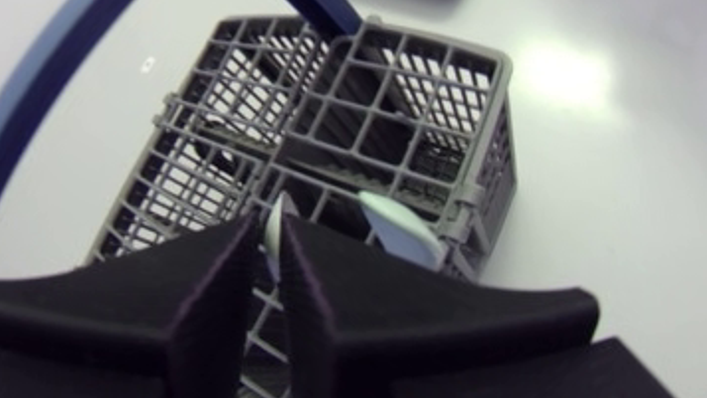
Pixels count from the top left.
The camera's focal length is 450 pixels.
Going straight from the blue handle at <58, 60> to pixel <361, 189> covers 10cm.
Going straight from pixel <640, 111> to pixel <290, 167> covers 21cm.
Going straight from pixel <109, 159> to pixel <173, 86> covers 10cm.
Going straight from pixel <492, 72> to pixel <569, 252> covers 13cm.
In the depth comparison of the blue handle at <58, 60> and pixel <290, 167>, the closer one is the blue handle at <58, 60>.
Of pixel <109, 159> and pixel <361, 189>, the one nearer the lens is pixel <361, 189>.
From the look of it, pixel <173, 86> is 39cm from the camera.
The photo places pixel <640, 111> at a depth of 23cm.
